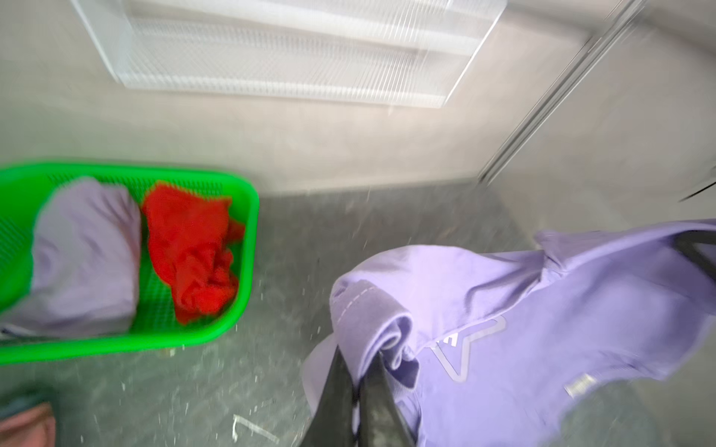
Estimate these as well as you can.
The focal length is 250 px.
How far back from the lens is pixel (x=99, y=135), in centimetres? 41.6 cm
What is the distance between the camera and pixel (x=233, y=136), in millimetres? 494 mm
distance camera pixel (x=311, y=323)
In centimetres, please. 44.3 cm
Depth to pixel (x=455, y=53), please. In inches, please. 15.0 in
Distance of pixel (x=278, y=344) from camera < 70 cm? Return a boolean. True
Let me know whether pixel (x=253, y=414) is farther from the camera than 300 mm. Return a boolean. True
